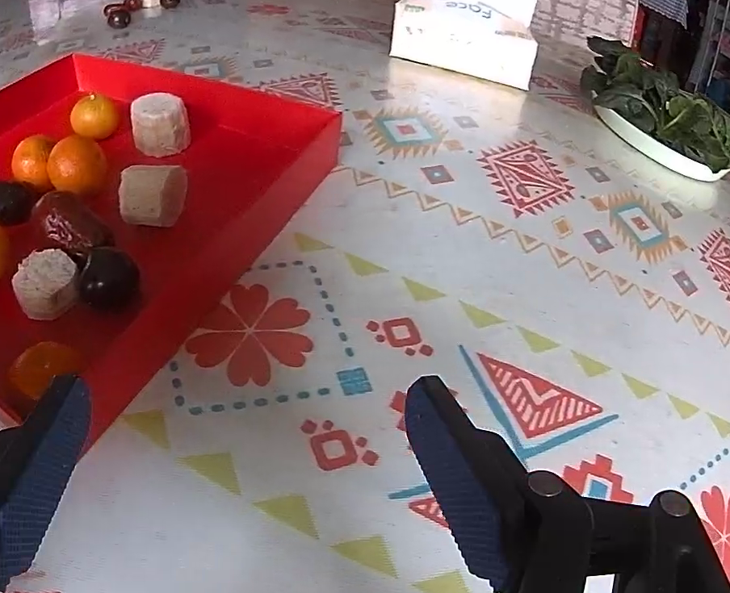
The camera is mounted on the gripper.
Tell me the distance from the viewpoint to the surface at (x=375, y=444). [millimeters] Leave out the unit.
183
Tell me the distance from the viewpoint to the surface at (x=52, y=317). [millimeters] Leave out the unit.
185
Tell me the distance from the viewpoint to the surface at (x=292, y=170). [millimeters] Leave out the unit.
238
Tell me the distance from the viewpoint to the surface at (x=190, y=498). [millimeters] Leave out the unit.
156
Tell me the distance from the viewpoint to the surface at (x=610, y=236). [millimeters] Leave out the unit.
300
